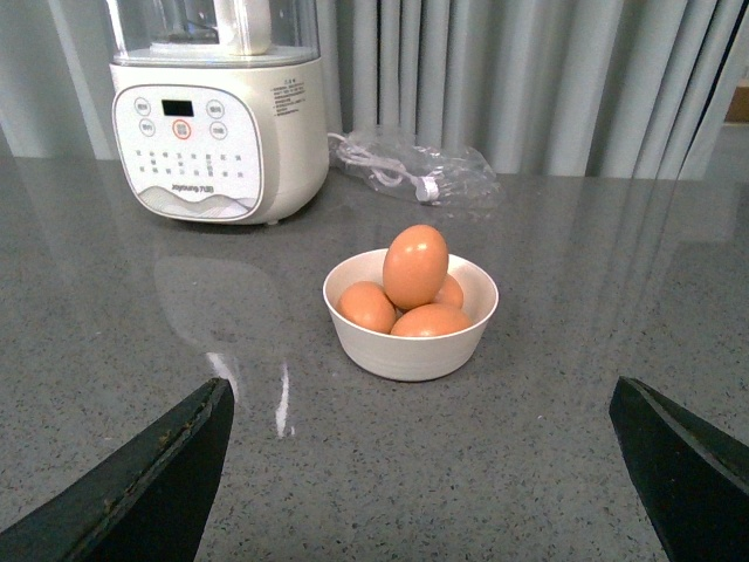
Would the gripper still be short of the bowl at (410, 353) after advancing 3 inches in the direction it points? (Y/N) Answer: Y
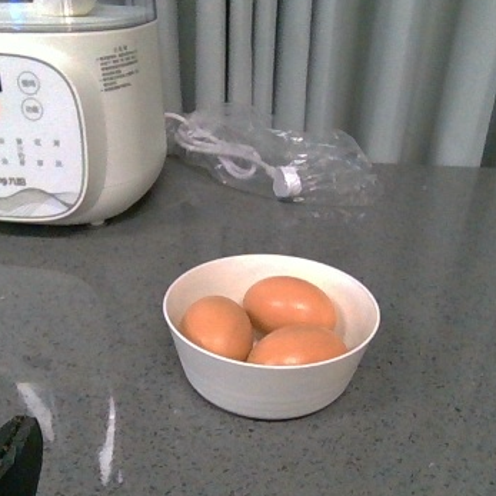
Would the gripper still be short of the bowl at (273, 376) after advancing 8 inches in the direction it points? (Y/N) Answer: N
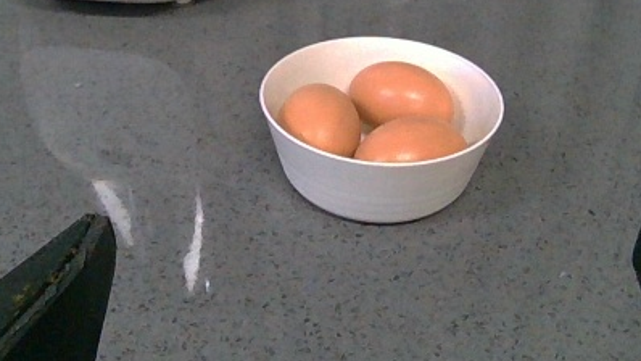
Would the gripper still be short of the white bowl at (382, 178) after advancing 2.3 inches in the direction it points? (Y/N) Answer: Y
